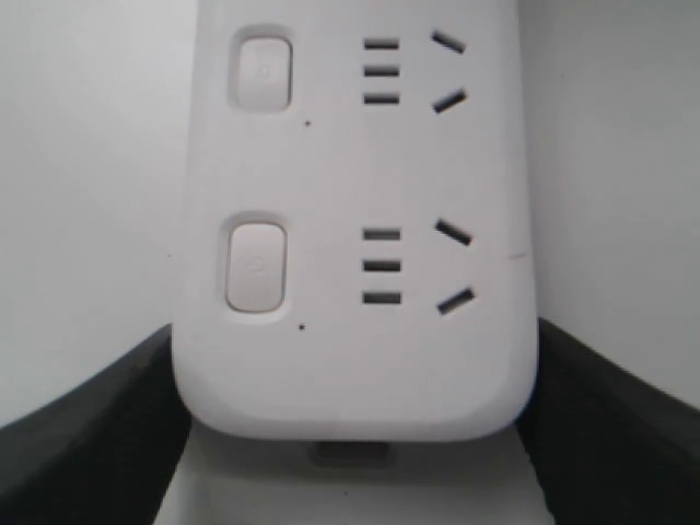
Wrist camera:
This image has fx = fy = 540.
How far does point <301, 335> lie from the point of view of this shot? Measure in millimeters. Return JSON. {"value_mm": 102}
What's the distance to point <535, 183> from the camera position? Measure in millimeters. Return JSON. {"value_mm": 144}
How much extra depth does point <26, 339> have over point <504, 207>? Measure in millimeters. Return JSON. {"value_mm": 26}
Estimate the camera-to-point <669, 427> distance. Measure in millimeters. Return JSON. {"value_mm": 75}
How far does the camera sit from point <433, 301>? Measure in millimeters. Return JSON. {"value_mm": 104}
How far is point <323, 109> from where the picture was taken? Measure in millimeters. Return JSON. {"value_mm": 115}
